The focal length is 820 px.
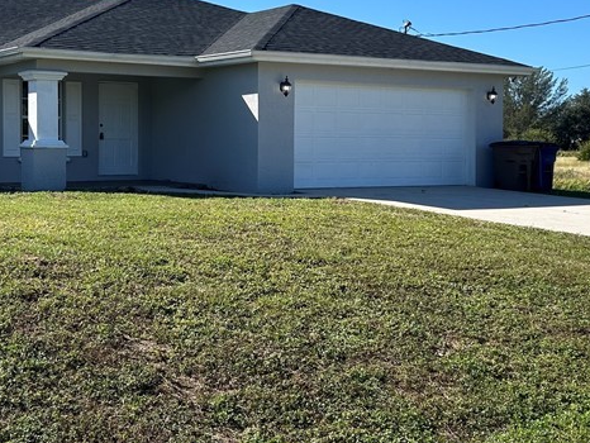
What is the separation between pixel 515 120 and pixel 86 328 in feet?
170

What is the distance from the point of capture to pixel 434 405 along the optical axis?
5.23 meters

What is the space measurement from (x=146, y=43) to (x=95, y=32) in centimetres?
95

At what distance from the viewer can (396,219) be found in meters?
10.3

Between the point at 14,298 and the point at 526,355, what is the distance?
12.0ft

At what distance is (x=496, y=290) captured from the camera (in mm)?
7250

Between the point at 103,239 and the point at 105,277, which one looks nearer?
the point at 105,277

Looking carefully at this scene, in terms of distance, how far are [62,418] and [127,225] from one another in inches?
163

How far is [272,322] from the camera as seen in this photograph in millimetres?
5979

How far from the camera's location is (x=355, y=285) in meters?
6.92

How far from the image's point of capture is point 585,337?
6.53 meters

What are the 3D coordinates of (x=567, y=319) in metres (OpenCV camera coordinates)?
(2.15, 0.76, 6.81)

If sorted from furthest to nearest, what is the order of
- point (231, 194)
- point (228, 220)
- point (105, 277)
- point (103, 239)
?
point (231, 194)
point (228, 220)
point (103, 239)
point (105, 277)

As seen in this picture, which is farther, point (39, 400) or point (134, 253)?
point (134, 253)

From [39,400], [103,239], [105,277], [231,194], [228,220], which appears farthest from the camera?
[231,194]

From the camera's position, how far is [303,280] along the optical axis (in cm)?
692

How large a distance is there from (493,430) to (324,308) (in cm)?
171

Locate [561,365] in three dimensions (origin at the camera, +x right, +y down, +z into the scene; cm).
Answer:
(184, 99, 601)

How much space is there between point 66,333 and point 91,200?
5.91 m

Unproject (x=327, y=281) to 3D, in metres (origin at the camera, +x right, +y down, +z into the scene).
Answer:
(0.26, 0.49, 6.95)

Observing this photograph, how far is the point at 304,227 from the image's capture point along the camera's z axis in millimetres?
9130

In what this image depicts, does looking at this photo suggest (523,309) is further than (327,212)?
No

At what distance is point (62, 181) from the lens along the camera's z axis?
540 inches
